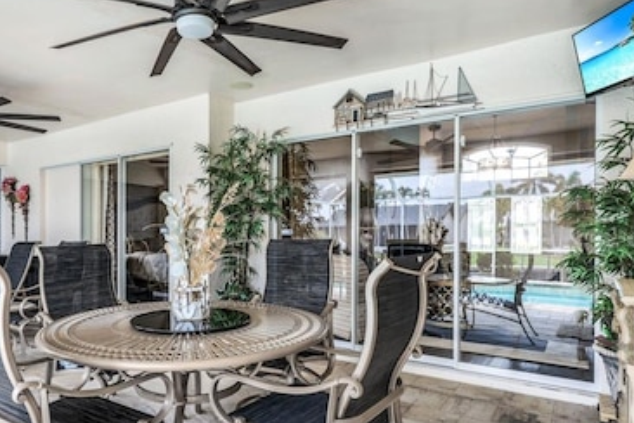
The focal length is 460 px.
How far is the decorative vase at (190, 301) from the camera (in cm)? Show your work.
Edges: (182, 277), (182, 332)
Actual span ≈ 27.1 cm
Span in the image = 332 − 277 = 55 px
Distance from the camera = focal length × actual span / span in the image = 460 × 27.1 / 55 = 226.7 cm
